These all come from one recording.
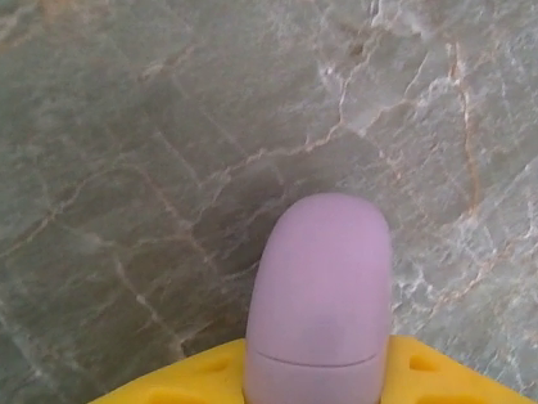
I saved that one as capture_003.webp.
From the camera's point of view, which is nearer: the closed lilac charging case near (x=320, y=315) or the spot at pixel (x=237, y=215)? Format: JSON {"estimate": "closed lilac charging case near (x=320, y=315)"}
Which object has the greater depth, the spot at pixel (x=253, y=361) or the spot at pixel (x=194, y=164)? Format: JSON {"estimate": "spot at pixel (x=194, y=164)"}
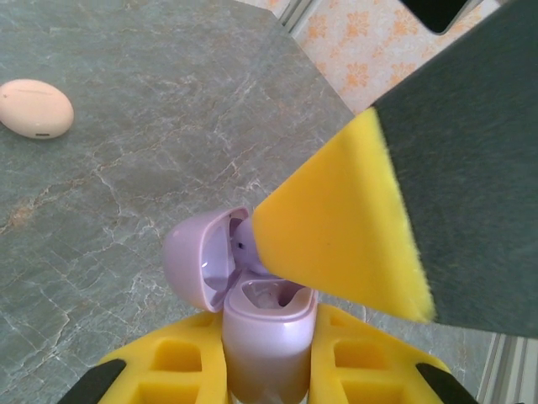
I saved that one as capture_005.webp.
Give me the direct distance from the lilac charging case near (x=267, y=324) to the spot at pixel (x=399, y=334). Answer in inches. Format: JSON {"estimate_in": 13.8}
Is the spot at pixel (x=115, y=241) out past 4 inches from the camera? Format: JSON {"estimate": true}
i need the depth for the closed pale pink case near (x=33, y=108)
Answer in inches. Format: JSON {"estimate_in": 9.4}
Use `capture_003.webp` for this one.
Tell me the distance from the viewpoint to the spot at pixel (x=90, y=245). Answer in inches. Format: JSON {"estimate_in": 3.8}
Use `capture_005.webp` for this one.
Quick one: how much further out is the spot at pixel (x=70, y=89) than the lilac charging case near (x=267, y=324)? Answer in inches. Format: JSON {"estimate_in": 9.0}
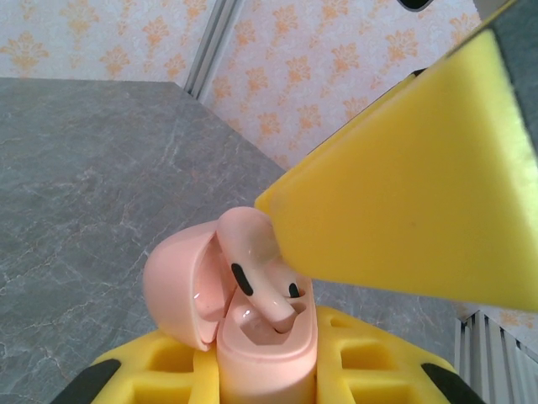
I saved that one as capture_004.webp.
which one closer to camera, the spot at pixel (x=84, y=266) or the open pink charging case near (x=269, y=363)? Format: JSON {"estimate": "open pink charging case near (x=269, y=363)"}
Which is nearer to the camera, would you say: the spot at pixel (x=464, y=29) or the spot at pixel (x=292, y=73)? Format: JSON {"estimate": "spot at pixel (x=464, y=29)"}
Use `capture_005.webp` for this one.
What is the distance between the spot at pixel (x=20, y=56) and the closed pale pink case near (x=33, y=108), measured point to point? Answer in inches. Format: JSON {"estimate_in": 3.2}
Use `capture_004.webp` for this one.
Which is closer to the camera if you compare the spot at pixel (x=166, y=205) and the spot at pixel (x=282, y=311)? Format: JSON {"estimate": "spot at pixel (x=282, y=311)"}
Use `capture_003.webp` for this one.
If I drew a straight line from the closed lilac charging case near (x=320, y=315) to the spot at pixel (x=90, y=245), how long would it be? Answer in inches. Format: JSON {"estimate_in": 2.0}
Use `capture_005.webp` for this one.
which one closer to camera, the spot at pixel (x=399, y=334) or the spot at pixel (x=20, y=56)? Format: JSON {"estimate": "spot at pixel (x=20, y=56)"}
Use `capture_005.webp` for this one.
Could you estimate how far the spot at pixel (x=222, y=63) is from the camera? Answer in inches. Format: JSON {"estimate_in": 18.3}
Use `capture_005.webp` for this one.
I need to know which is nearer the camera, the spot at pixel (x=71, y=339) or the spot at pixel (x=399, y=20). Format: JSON {"estimate": "spot at pixel (x=71, y=339)"}
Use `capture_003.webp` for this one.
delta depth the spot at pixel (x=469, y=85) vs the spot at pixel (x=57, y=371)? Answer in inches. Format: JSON {"estimate_in": 0.8}
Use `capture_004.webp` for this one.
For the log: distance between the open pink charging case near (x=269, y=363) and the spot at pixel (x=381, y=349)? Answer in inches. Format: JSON {"estimate_in": 1.0}
